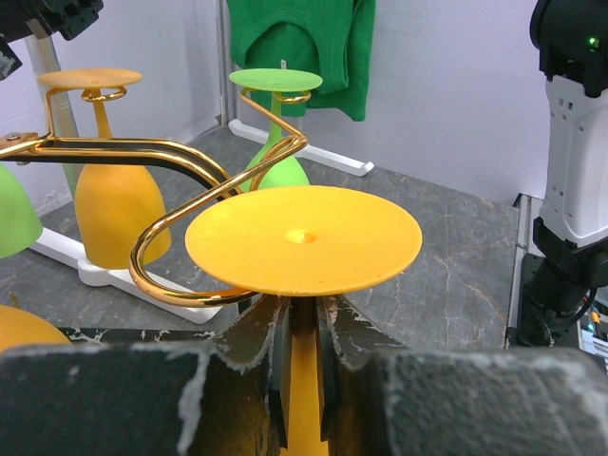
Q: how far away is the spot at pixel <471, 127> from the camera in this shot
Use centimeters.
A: 74.7cm
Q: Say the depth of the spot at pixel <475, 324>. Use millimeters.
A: 486mm
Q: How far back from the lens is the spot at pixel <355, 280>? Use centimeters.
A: 9.6cm
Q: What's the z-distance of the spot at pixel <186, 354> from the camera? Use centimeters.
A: 3.4cm
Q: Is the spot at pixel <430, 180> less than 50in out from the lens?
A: yes
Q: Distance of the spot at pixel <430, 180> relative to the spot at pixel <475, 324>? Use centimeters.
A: 43.2cm
